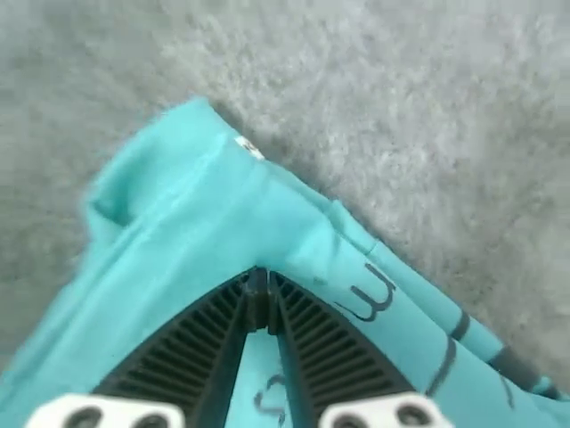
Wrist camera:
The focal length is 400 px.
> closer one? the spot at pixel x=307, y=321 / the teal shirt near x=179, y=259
Pretty sure it's the spot at pixel x=307, y=321.
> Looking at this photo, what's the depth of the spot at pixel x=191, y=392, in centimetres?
8.1 centimetres or so.
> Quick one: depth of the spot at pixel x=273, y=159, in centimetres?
I'd estimate 14.1 centimetres.
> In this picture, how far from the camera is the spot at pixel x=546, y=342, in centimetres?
That's 14.9 centimetres.
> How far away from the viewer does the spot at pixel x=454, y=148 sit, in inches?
5.6 inches or so.
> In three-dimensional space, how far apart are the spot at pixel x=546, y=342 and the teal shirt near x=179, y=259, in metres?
About 0.136 metres apart.
